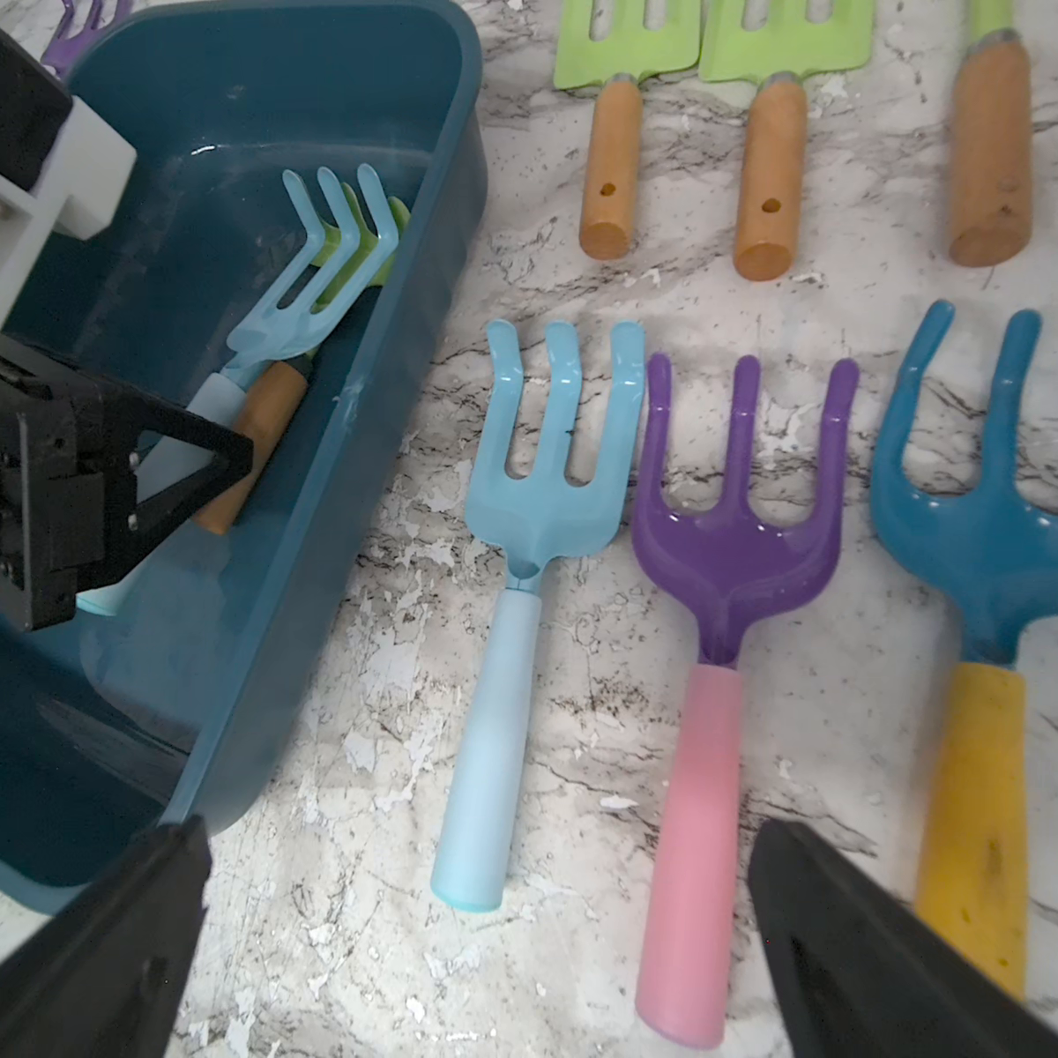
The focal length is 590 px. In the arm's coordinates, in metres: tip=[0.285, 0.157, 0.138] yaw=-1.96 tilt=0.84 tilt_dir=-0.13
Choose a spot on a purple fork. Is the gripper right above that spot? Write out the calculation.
Purple fork: pixel (737, 567)
Where the gripper would land: (566, 800)
Gap right in the image ≈ 0.066 m
Gap up in the image ≈ 0.074 m
Image right, in the arm's axes = (cos(yaw), sin(yaw)) = (cos(-1.96), sin(-1.96)) = (-0.379, -0.925)
Image up, in the arm's axes = (-sin(yaw), cos(yaw)) = (0.925, -0.379)
Move = gap right × image right + gap up × image up = 0.066 × (-0.379, -0.925) + 0.074 × (0.925, -0.379) = (0.043, -0.089) m
Target = tip + move = (0.285, 0.157) + (0.043, -0.089) = (0.328, 0.068) m
Length of the move = √(0.043² + (-0.089)²) = 0.099 m
Lined up (within 0.02 m)? 0.099 ≥ 0.02, so no
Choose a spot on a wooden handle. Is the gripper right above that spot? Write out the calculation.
Wooden handle: pixel (614, 145)
Where the gripper would land: (566, 800)
Gap right in the image ≈ 0.036 m
Gap up in the image ≈ 0.248 m
Image right, in the arm's axes = (cos(yaw), sin(yaw)) = (cos(-1.96), sin(-1.96)) = (-0.379, -0.925)
Image up, in the arm's axes = (-sin(yaw), cos(yaw)) = (0.925, -0.379)
Move = gap right × image right + gap up × image up = 0.036 × (-0.379, -0.925) + 0.248 × (0.925, -0.379) = (0.216, -0.127) m
Target = tip + move = (0.285, 0.157) + (0.216, -0.127) = (0.501, 0.030) m
Length of the move = √(0.216² + (-0.127)²) = 0.251 m
Lined up (within 0.02 m)? 0.251 ≥ 0.02, so no
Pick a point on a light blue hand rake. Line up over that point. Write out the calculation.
Light blue hand rake: pixel (538, 516)
Where the gripper would land: (566, 800)
Gap right in the image ≈ -0.005 m
Gap up in the image ≈ 0.099 m
Image right, in the arm's axes = (cos(yaw), sin(yaw)) = (cos(-1.96), sin(-1.96)) = (-0.379, -0.925)
Image up, in the arm's axes = (-sin(yaw), cos(yaw)) = (0.925, -0.379)
Move = gap right × image right + gap up × image up = -0.005 × (-0.379, -0.925) + 0.099 × (0.925, -0.379) = (0.093, -0.033) m
Target = tip + move = (0.285, 0.157) + (0.093, -0.033) = (0.378, 0.124) m
Length of the move = √(0.093² + (-0.033)²) = 0.099 m
Lined up before the move (within 0.02 m)? 0.099 ≥ 0.02, so no
